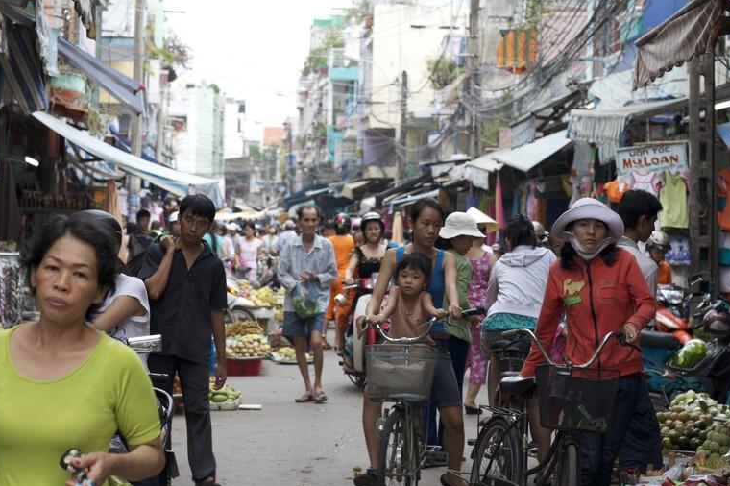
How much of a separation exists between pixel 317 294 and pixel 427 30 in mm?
51414

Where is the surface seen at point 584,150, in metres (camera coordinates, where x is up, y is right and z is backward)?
(1.39, 3.29, -18.32)

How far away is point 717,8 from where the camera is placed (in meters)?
7.54

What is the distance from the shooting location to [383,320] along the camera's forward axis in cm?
783

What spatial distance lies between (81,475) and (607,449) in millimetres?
4089

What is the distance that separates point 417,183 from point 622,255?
29.9 m

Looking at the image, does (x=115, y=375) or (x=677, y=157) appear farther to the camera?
(x=677, y=157)

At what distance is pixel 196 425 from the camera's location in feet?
26.5

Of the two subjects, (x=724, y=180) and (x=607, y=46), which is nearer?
(x=724, y=180)

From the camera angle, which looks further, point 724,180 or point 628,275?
point 724,180

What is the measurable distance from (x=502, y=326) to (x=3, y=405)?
21.9 feet

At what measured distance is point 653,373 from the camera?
11.4 m

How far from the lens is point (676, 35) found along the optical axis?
820cm

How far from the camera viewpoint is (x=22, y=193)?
2001cm

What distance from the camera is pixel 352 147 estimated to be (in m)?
76.9

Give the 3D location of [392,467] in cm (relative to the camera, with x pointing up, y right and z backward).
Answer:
(-134, 16, -723)

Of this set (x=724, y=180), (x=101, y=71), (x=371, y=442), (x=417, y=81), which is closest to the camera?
(x=371, y=442)

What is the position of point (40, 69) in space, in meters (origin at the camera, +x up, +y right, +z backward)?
(1.61, -3.01, -11.40)

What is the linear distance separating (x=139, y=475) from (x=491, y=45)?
42.2 meters

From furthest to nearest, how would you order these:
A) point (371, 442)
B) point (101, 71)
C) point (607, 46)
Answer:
1. point (607, 46)
2. point (101, 71)
3. point (371, 442)

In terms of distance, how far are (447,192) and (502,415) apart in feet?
80.8

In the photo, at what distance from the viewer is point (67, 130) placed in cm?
1981

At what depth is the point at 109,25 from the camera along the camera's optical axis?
137 ft
